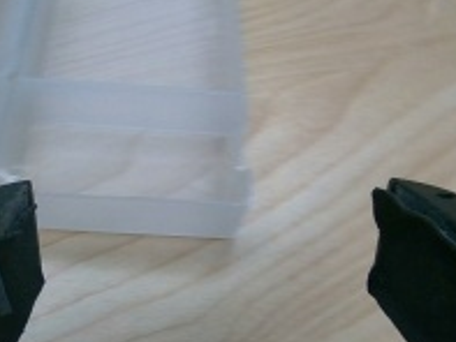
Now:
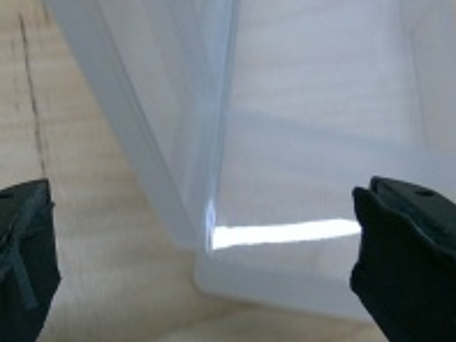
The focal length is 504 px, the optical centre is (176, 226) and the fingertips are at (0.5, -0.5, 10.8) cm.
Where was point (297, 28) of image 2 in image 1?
out of view
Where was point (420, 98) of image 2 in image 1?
[209, 27]
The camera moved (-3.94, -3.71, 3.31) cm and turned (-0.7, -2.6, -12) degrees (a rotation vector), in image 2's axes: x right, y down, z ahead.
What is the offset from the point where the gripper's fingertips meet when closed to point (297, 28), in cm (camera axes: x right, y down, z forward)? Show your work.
Same point in image 1: out of view, so can't triangulate
Depth: about 17.5 cm
Right of the camera = (x - centre x) * depth / focal length = (297 - 176) * 17.5 / 504 = 4.2 cm
Down from the camera = (y - centre y) * depth / focal length = (28 - 226) * 17.5 / 504 = -6.9 cm
Offset = (right, down, depth) - fingertips = (4.2, -6.9, 17.5) - (0.5, -0.5, 10.8) = (3.7, -6.4, 6.7) cm
Is that point where the fingertips would close? no
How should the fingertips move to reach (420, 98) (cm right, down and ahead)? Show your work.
Same point in image 1: (209, 27)
Lens distortion: small
Corrected for the turn = (209, 27) rotated by (0.7, 2.6, 12) degrees = (274, 32)
Parallax in x = 274 - 420 = -146 px
Pixels from centre = 274 - 176 = 98 px
Depth = (focal length * move right - pixels from centre * move ahead) / parallax = (504 * (-3.94) - 98 * 3.31) / (-146) = (-1985.76 - 324.38) / (-146) = -2310.14 / (-146) = 15.8 cm
Right of the camera = (x - centre x) * depth / focal length = (420 - 176) * 15.8 / 504 = 7.6 cm
Down from the camera = (y - centre y) * depth / focal length = (98 - 226) * 15.8 / 504 = -4.0 cm
Offset = (right, down, depth) - fingertips = (7.6, -4.0, 15.8) - (0.5, -0.5, 10.8) = (7.1, -3.5, 5.0) cm
Is that point where the fingertips would close? no
